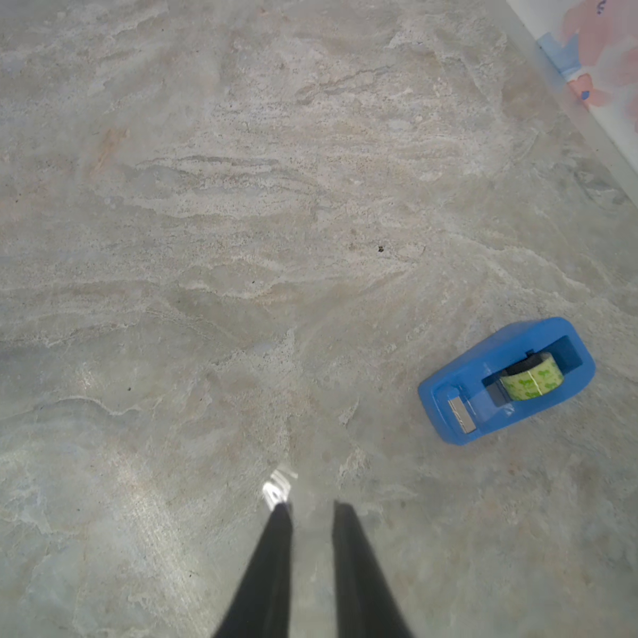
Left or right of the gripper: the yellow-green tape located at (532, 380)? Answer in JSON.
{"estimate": "right"}
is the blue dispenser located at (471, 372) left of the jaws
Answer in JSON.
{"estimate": false}
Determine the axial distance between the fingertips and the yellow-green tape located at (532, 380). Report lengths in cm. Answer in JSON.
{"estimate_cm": 14.6}
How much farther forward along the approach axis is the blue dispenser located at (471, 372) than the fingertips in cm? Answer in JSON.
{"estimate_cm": 16.7}
